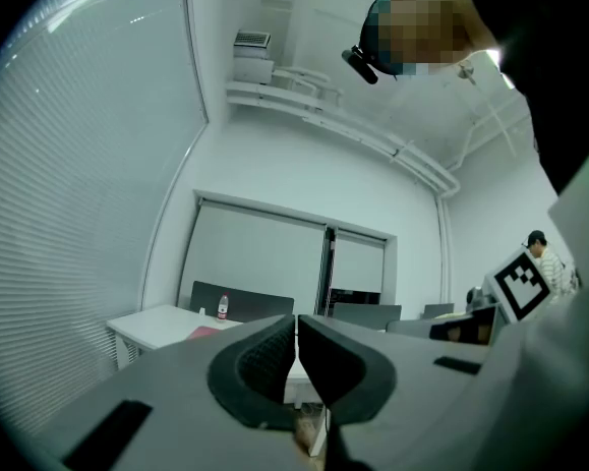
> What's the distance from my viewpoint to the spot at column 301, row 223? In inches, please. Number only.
62.7
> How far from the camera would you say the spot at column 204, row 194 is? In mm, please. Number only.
1370
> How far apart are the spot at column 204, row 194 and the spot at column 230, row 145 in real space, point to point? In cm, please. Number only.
63.5
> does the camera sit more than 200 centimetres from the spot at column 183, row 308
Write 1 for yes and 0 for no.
0
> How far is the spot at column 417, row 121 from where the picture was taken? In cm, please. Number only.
169.4
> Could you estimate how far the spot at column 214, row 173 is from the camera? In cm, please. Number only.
137.3
